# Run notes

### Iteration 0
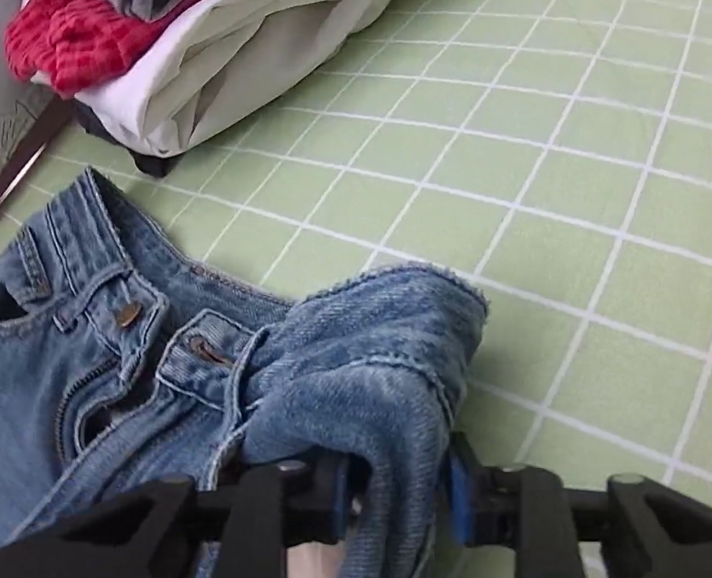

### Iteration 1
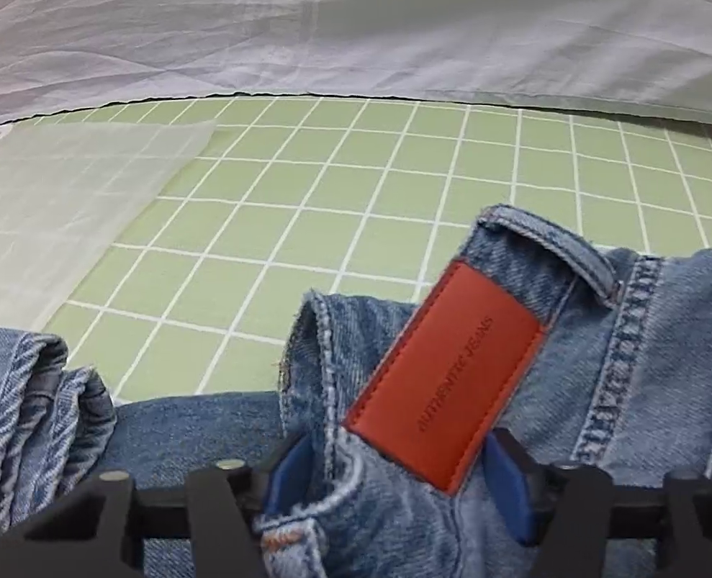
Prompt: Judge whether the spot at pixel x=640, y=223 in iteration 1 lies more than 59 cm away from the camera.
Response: no

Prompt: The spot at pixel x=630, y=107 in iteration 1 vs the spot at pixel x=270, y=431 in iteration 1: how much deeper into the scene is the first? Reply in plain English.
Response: That's about 16.7 cm.

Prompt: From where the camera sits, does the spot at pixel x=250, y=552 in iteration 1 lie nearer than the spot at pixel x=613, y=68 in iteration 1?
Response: yes

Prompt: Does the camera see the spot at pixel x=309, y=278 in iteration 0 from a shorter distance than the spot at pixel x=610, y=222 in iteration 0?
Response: no

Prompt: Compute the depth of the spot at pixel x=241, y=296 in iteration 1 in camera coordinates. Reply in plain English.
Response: I'd estimate 25.2 cm.

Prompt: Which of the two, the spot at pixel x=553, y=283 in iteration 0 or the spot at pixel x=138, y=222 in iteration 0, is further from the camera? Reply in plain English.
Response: The spot at pixel x=138, y=222 in iteration 0 is further away.

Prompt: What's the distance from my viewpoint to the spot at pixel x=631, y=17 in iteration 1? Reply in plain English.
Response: About 31.4 cm from the camera.

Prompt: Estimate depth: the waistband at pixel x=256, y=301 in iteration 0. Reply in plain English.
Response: 23.7 cm.

